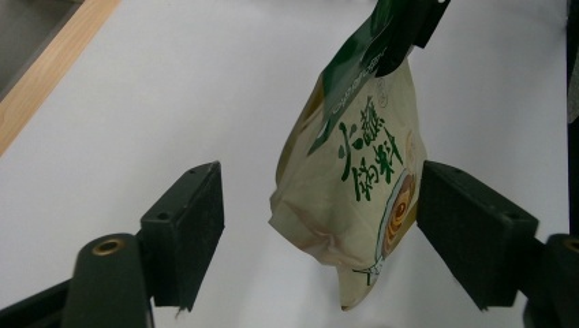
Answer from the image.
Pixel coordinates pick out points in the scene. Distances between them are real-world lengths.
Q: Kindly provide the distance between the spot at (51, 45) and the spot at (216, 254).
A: The vector from the spot at (51, 45) to the spot at (216, 254) has a length of 35.9 cm.
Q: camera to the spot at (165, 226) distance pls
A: The distance between the lens and the spot at (165, 226) is 6.6 cm.
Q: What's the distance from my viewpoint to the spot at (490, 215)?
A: Relative to the camera, the spot at (490, 215) sits at a depth of 7.0 cm.
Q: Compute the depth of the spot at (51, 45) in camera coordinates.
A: The distance between the camera and the spot at (51, 45) comes out to 37.1 cm.
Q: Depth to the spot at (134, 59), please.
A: The spot at (134, 59) sits 32.1 cm from the camera.
